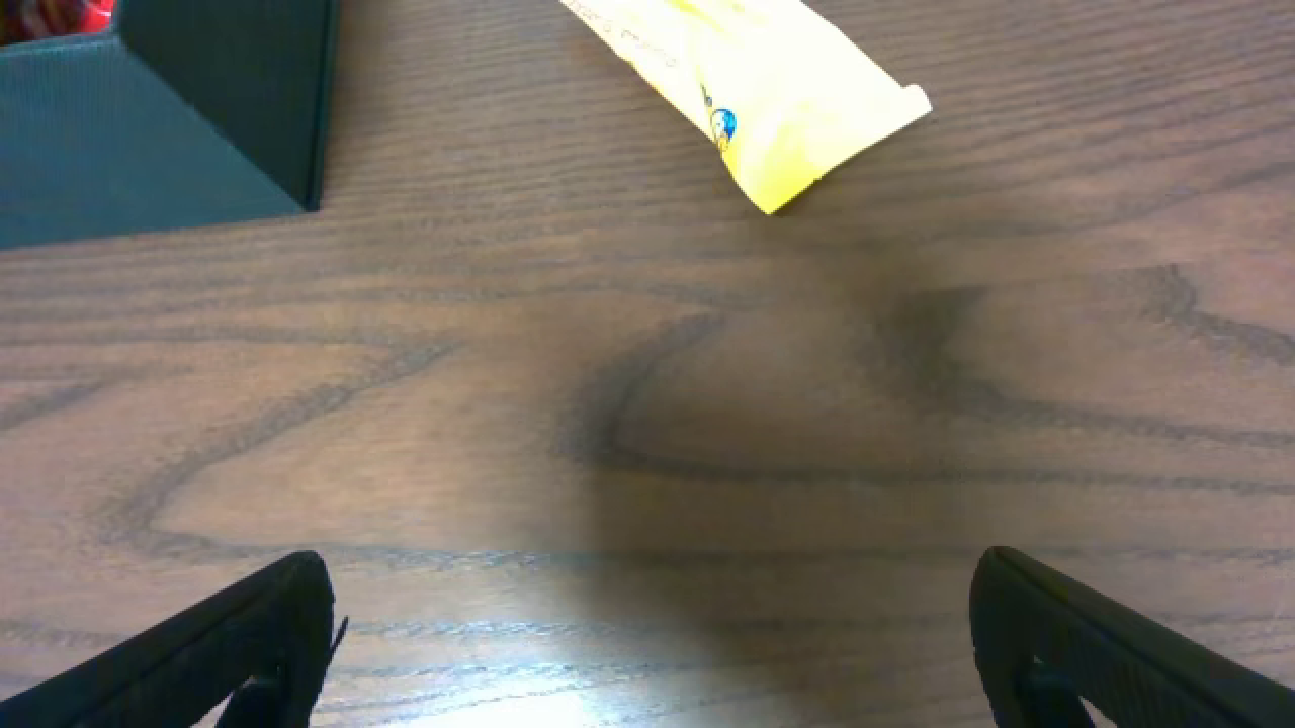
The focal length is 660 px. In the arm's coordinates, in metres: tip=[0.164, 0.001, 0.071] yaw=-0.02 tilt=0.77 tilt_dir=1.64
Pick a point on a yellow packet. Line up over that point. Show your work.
Yellow packet: at (775, 83)
Where the gripper would land: (669, 597)
Error right in the picture ≈ 0.032 m
Error up in the picture ≈ 0.138 m
Picture right, in the arm's axes = (cos(yaw), sin(yaw)) = (cos(-0.02), sin(-0.02)) = (1.000, -0.020)
Picture up, in the arm's axes = (-sin(yaw), cos(yaw)) = (0.020, 1.000)
Move = error right · picture right + error up · picture up = 0.032 · (1.000, -0.020) + 0.138 · (0.020, 1.000) = (0.035, 0.137) m
Goal = tip + move = (0.164, 0.001) + (0.035, 0.137) = (0.199, 0.138) m
Distance to move = √(0.035² + 0.137²) = 0.141 m
Already lined up (within 0.02 m)? 0.141 ≥ 0.02, so no
